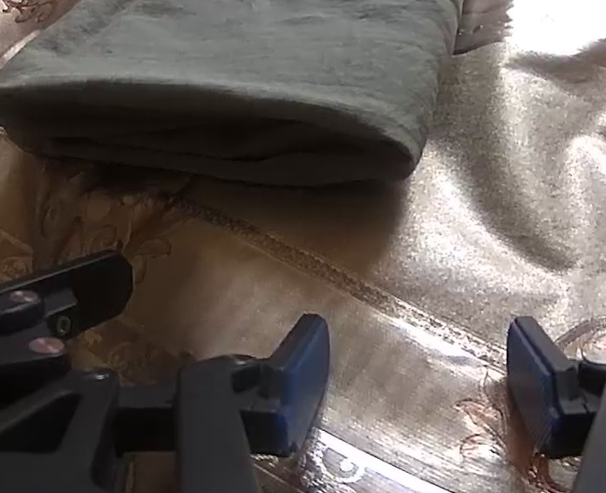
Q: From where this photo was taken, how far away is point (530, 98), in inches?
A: The depth is 9.5 inches.
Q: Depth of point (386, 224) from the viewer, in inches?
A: 8.1 inches from the camera.
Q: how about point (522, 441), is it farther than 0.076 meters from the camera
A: yep
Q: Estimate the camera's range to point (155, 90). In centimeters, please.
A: 21.9 centimeters or so.
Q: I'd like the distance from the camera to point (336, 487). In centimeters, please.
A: It's 15.4 centimeters away.
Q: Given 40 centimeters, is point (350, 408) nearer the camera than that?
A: yep
